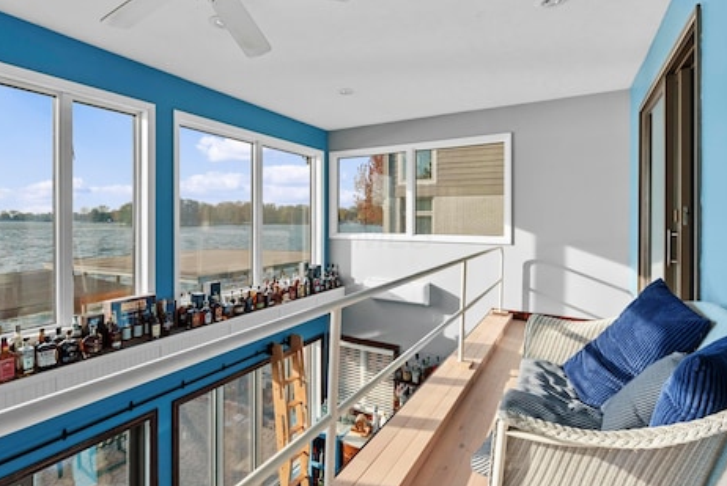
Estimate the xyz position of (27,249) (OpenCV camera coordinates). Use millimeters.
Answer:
(-2231, 41, 2651)

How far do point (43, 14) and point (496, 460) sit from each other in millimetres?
3235

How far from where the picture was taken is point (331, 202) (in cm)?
572

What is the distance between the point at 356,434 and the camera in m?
5.26

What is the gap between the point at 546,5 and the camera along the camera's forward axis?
2.48 metres

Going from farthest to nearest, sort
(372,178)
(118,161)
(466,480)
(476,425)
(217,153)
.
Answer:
(372,178) → (217,153) → (118,161) → (476,425) → (466,480)

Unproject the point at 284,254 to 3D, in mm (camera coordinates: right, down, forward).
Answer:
(-991, 131, 5154)

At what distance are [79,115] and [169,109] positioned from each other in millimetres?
713

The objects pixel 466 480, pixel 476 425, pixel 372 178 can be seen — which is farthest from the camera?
pixel 372 178

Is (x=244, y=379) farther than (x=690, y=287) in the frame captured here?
Yes

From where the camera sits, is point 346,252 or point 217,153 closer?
point 217,153

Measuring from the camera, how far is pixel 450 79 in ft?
12.1

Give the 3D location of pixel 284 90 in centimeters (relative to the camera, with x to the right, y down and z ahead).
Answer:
(-76, -144, 393)

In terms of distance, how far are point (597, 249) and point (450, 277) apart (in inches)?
58.3

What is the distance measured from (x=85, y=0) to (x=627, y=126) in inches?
173

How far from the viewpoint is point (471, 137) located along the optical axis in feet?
15.5

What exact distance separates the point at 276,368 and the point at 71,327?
202cm

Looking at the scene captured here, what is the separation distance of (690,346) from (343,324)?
13.9ft

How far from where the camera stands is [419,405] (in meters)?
2.24

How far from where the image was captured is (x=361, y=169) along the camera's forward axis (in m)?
5.54

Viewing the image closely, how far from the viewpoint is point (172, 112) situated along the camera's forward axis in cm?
348

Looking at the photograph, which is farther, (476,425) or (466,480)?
(476,425)

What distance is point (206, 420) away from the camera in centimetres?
380
